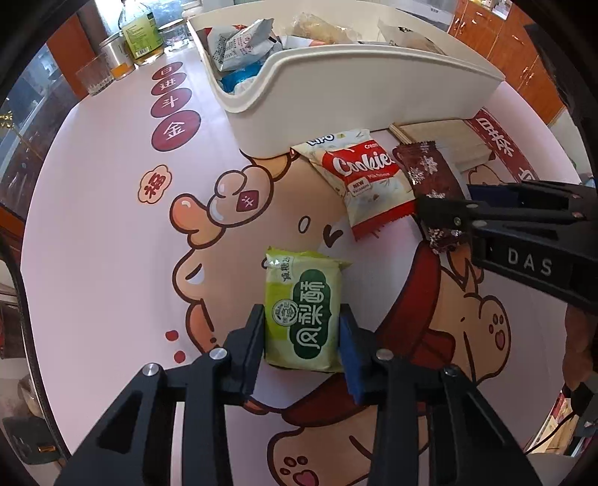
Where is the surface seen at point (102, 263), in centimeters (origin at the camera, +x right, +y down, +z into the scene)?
(-15.8, 0.8, 13.7)

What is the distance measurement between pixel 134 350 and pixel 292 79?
0.634 ft

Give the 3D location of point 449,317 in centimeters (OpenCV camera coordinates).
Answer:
(10.2, 4.3, 12.6)

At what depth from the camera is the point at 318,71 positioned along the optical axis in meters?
0.094

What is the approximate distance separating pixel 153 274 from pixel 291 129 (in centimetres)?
13.5

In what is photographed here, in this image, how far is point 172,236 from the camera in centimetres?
14.4

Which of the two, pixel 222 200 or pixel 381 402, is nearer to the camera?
pixel 381 402

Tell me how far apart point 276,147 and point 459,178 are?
0.137 meters

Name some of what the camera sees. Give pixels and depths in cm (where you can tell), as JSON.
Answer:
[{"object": "glass", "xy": [95, 76]}, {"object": "green-labelled bottle", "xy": [141, 31]}, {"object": "green pastry packet", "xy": [302, 310], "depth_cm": 11.1}]

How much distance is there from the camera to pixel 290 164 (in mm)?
161

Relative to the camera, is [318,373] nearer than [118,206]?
Yes

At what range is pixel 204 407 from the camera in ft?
0.171

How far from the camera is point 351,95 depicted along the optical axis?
12.1 cm

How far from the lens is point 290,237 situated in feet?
0.469

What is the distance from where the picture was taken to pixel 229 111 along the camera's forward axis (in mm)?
109

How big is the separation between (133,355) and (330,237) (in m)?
0.158

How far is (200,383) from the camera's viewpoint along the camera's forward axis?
0.202ft

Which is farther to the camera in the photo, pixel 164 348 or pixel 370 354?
pixel 164 348
